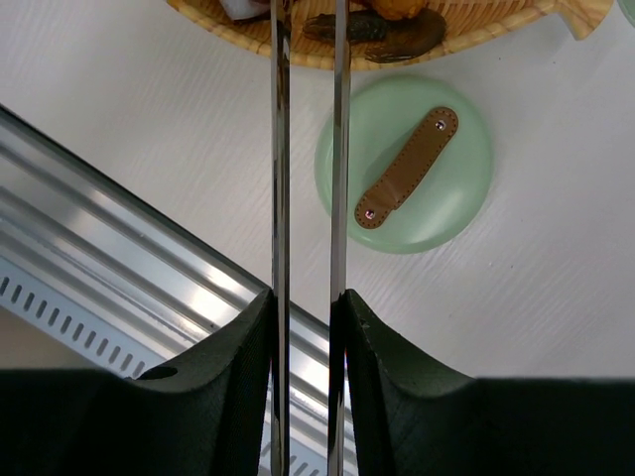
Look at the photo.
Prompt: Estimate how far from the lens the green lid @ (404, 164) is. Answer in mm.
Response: 211 mm

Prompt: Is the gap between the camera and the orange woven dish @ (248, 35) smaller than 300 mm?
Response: yes

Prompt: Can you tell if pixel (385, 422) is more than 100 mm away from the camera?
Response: no

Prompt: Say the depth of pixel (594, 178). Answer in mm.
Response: 242 mm

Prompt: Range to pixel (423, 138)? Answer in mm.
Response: 215 mm

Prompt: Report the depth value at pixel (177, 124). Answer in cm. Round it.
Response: 26 cm

